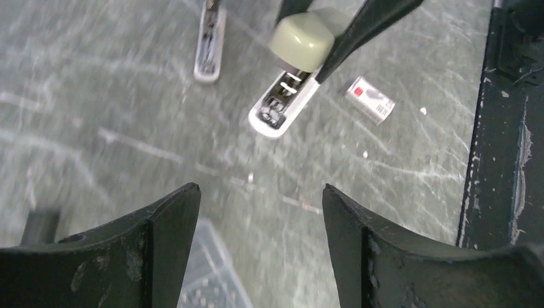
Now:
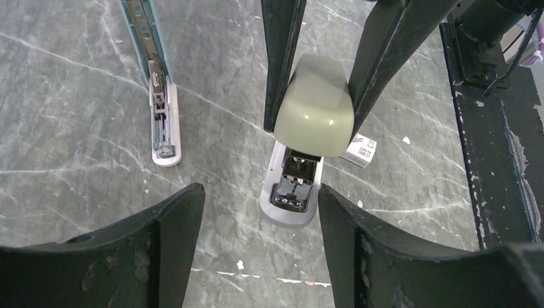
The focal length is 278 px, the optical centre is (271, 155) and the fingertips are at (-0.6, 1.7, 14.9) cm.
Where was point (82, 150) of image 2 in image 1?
[134, 52]
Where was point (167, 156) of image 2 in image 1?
[207, 73]
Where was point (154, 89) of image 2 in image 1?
[207, 9]
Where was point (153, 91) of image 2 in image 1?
[205, 11]
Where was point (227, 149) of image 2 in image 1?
[259, 80]
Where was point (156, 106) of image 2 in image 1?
[206, 24]
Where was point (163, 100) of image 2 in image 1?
[213, 21]
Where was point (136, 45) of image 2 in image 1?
out of view
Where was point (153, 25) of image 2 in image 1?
out of view
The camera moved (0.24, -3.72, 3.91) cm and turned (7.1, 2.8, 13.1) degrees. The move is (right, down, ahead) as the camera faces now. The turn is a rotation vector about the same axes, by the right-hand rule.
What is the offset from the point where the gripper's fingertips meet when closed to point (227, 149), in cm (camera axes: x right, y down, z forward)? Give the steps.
Match in image 1: (259, 80)
Lens distortion: small
Corrected for the turn = (259, 80) rotated by (-7.1, -2.8, -13.1) degrees = (233, 121)
Disparity in y = 121 - 149 = -28 px
Pixels from centre = 121 - 155 = -34 px
Depth = (focal length × move down - pixels from centre × move ahead) / disparity = (278 × (-3.72) - (-34) × 3.91) / (-28) = (-1034.16 - (-132.94)) / (-28) = -901.22 / (-28) = 32.2 cm
Right of the camera = (x - centre x) × depth / focal length = (227 - 271) × 32.2 / 278 = -5.1 cm
Down from the camera = (y - centre y) × depth / focal length = (149 - 155) × 32.2 / 278 = -0.7 cm
From the fingertips = (right, down, depth) - fingertips = (-5.1, -0.7, 32.2) - (-0.6, 1.7, 14.9) = (-4.5, -2.4, 17.3) cm
Would the fingertips close on that exact spot? no
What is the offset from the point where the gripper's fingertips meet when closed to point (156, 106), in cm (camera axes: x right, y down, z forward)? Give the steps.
Match in image 1: (206, 24)
Lens distortion: small
Corrected for the turn = (206, 24) rotated by (-7.1, -2.8, -13.1) degrees = (171, 81)
Disparity in y = 81 - 106 = -25 px
Pixels from centre = 81 - 155 = -74 px
Depth = (focal length × move down - pixels from centre × move ahead) / disparity = (278 × (-3.72) - (-74) × 3.91) / (-25) = (-1034.16 - (-289.34)) / (-25) = -744.82 / (-25) = 29.8 cm
Right of the camera = (x - centre x) × depth / focal length = (156 - 271) × 29.8 / 278 = -12.3 cm
Down from the camera = (y - centre y) × depth / focal length = (106 - 155) × 29.8 / 278 = -5.3 cm
From the fingertips = (right, down, depth) - fingertips = (-12.3, -5.3, 29.8) - (-0.6, 1.7, 14.9) = (-11.7, -7.0, 14.9) cm
Would the fingertips close on that exact spot? no
